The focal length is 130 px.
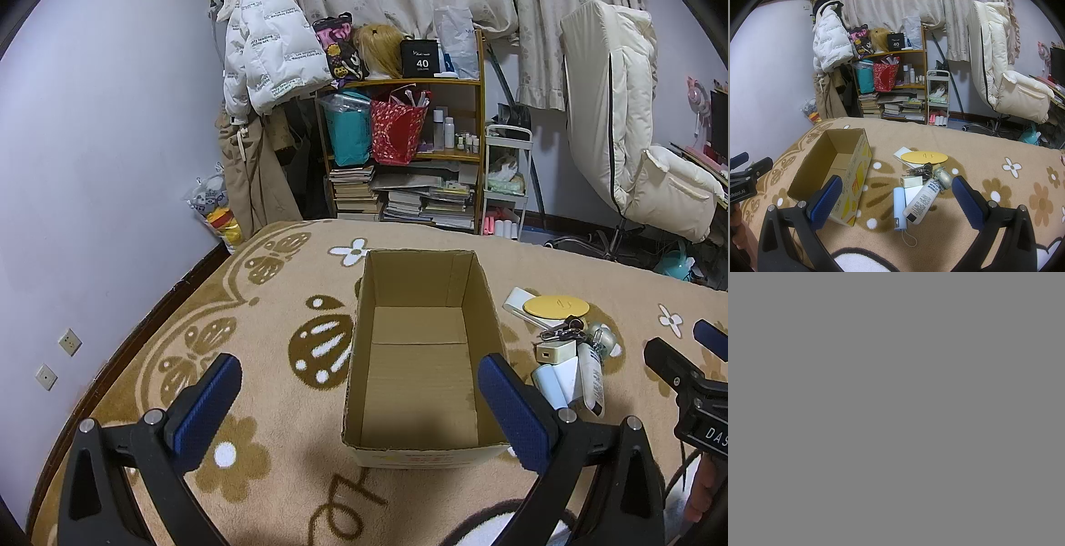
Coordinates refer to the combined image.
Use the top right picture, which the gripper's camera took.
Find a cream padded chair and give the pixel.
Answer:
(1009, 69)

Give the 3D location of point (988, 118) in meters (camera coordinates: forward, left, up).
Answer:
(1.188, -1.046, 0.236)

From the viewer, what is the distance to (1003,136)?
2.867 ft

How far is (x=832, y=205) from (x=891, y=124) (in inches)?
20.60

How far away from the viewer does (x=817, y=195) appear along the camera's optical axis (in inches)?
2.78

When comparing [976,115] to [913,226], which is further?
[976,115]

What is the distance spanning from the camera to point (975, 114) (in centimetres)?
124.6

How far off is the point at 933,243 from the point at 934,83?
117.9 cm

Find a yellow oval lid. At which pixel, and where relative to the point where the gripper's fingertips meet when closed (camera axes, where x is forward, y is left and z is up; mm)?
(924, 157), offset (250, -82, -19)

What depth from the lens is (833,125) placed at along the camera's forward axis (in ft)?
2.117

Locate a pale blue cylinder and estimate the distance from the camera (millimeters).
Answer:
[899, 206], 268 millimeters

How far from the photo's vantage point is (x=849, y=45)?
0.763 m

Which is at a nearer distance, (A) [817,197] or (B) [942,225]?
(A) [817,197]

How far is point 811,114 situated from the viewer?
3.854ft

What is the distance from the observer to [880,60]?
3.090ft

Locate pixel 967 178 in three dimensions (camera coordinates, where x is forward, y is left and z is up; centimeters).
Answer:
(31.2, -19.8, -11.1)

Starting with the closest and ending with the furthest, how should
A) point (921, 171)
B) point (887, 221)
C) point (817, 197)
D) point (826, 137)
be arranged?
point (817, 197)
point (887, 221)
point (921, 171)
point (826, 137)

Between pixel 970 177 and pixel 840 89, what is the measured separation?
4.486 ft

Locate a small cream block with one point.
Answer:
(911,181)

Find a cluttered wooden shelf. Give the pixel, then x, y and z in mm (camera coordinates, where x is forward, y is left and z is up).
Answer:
(897,83), at (1106, -9, 505)

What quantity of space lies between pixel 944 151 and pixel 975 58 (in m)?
0.701

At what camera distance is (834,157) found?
425 millimetres

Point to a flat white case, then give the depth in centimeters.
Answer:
[898,152], 41.5 centimeters
